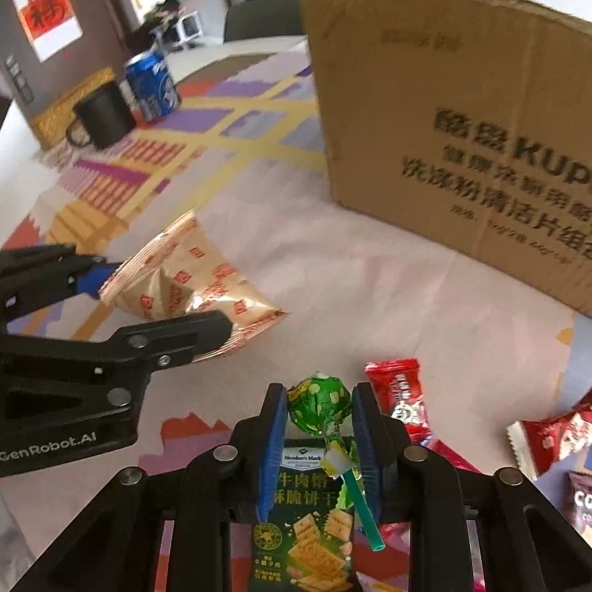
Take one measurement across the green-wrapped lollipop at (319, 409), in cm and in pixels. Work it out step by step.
Actual size ≈ 2.4 cm
Edge pixels: (319, 372), (319, 436)
Apparent size = 436 − 372 = 64 px
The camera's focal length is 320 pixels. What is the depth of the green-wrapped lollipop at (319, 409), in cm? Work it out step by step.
Distance = focal length × actual size ÷ apparent size = 320 × 2.4 ÷ 64 = 12.0 cm
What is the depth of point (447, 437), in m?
0.137
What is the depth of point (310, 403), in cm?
11.4
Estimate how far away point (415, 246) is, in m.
0.193
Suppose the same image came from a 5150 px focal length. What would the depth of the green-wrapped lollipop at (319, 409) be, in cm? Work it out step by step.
Distance = focal length × actual size ÷ apparent size = 5150 × 2.4 ÷ 64 = 193.1 cm
